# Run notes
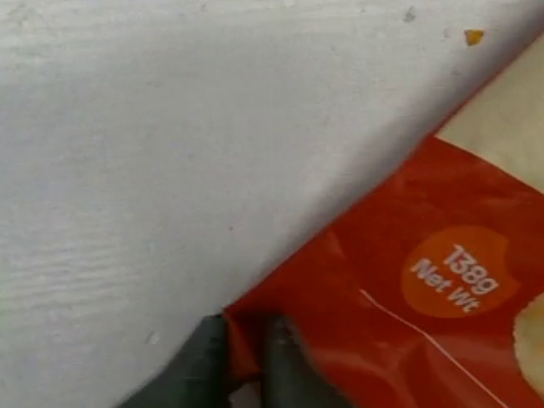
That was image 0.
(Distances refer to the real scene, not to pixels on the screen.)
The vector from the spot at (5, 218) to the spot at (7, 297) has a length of 0.018 metres.
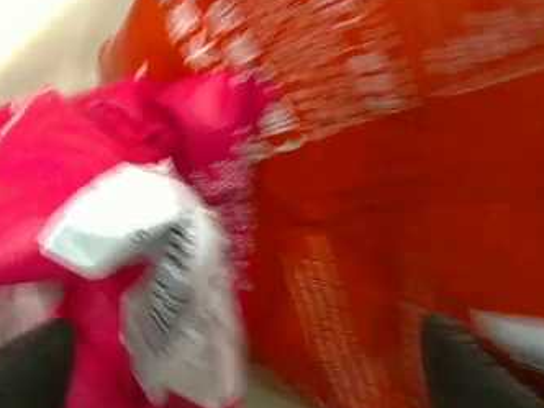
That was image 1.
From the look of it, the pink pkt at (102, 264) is 0.127 metres from the camera.
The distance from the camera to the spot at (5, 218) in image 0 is 0.139 metres.
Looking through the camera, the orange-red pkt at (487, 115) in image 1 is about 0.124 metres away.
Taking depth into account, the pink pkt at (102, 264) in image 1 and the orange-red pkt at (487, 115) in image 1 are 0.081 metres apart.
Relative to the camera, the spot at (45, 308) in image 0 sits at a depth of 0.144 metres.
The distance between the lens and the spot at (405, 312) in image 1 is 0.168 metres.
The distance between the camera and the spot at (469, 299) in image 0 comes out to 0.136 metres.
